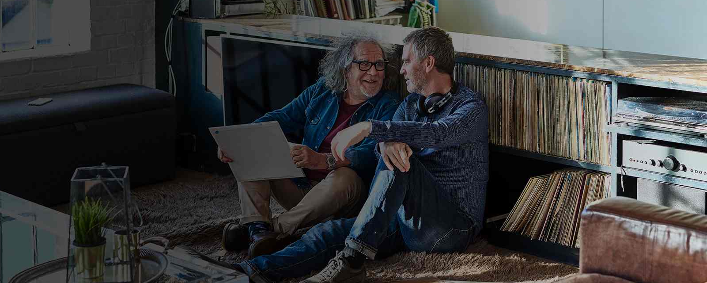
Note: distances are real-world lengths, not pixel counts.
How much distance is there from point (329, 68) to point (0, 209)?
4.46ft

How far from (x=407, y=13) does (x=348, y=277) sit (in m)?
3.28

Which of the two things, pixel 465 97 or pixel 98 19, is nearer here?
pixel 465 97

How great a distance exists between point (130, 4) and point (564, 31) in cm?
250

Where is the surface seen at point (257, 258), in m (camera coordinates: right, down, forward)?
(-0.33, 0.40, 3.14)

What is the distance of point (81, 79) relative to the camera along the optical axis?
4.76 m

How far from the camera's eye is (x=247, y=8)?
4.79m

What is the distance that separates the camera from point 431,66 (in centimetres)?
331

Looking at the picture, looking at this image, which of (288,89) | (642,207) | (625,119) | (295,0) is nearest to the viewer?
(642,207)

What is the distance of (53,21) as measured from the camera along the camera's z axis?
15.3 feet

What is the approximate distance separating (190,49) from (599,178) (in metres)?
2.40

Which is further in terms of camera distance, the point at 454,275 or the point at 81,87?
the point at 81,87

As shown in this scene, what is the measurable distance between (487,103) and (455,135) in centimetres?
31

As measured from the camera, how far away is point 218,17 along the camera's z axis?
4681 mm

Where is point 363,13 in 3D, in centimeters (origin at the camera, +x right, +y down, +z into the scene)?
(6, -79, 567)

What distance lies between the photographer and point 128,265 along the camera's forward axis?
2.35 m

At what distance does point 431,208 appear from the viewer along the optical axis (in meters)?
3.22

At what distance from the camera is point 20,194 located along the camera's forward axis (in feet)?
13.2

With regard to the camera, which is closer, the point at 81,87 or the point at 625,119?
the point at 625,119

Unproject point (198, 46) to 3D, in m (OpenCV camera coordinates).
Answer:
(-0.80, -0.49, 4.71)

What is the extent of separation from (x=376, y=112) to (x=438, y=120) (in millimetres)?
401

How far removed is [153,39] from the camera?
198 inches

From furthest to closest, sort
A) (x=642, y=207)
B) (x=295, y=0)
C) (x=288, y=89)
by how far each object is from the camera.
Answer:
(x=295, y=0) > (x=288, y=89) > (x=642, y=207)
